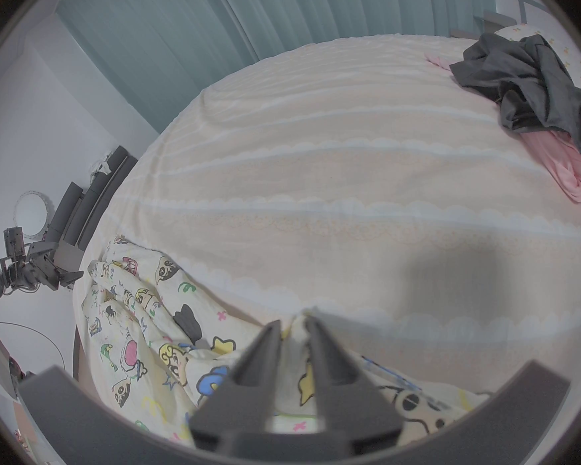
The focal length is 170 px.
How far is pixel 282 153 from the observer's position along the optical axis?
0.615 feet

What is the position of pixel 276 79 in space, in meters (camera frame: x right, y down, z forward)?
(-0.036, -0.410, 0.368)

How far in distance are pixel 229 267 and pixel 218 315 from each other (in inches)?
1.58

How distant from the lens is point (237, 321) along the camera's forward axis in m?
0.100

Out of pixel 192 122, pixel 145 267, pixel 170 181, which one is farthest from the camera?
pixel 192 122

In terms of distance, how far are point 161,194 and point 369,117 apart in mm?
357

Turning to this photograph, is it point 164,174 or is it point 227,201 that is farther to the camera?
point 164,174

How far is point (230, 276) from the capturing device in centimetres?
13.4

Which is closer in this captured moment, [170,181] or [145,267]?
[145,267]

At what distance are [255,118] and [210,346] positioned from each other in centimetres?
32.4

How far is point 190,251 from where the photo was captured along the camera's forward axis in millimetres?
168

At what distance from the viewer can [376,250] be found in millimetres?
105

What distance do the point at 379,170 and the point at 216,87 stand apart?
1.073 m

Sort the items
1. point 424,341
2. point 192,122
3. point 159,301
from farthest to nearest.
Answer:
point 192,122 → point 159,301 → point 424,341

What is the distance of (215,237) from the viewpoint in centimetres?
16.3

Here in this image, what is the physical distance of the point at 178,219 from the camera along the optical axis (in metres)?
0.209

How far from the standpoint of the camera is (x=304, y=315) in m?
0.101

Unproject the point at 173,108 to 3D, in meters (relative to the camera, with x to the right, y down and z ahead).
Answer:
(-1.234, -1.313, 1.347)

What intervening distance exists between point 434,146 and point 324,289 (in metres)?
0.165

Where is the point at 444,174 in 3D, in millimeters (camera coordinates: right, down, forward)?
(127, -48, 108)

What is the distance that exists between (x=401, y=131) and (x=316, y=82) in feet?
0.777

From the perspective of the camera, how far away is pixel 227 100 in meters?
0.412

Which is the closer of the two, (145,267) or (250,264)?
(250,264)
